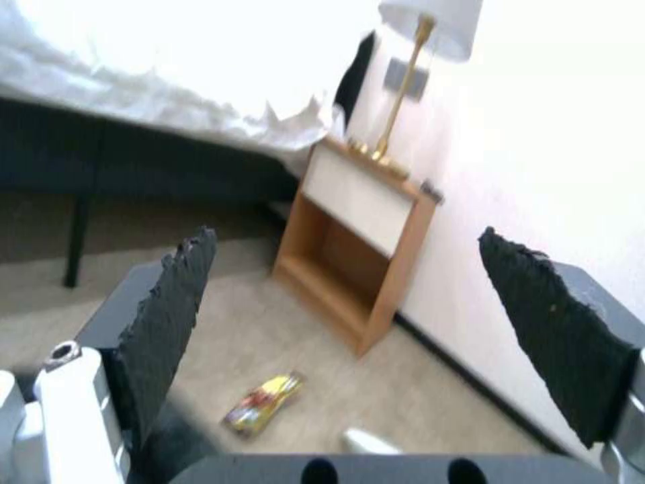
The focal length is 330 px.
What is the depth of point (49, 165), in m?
0.596
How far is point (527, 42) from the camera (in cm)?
114.4
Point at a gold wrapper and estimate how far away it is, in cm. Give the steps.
Location: (252, 414)
Edge pixels: (234, 431), (296, 372)
Size in the image = sqrt((296 - 234)**2 + (431 - 372)**2) = 86 px
True size ~ 18.5 cm
Distance = focal length * true size / size in the image = 330 * 18.5 / 86 = 71.0 cm
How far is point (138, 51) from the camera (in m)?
0.594
